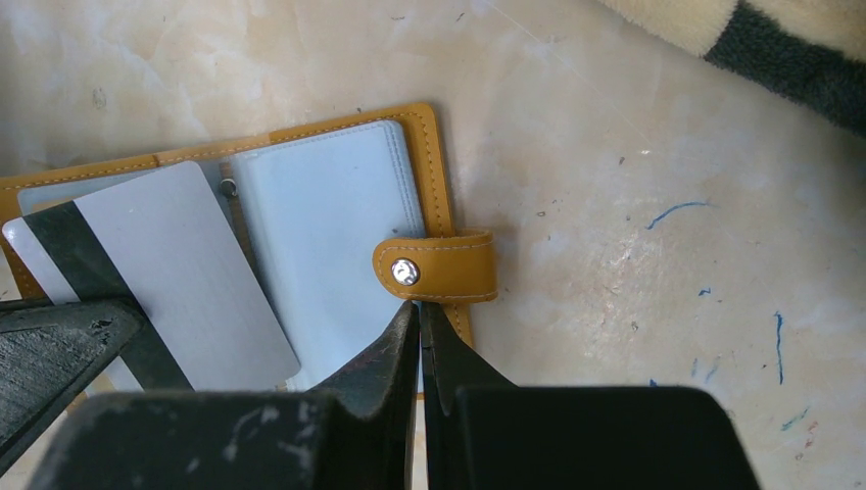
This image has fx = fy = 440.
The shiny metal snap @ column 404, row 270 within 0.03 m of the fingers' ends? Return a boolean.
True
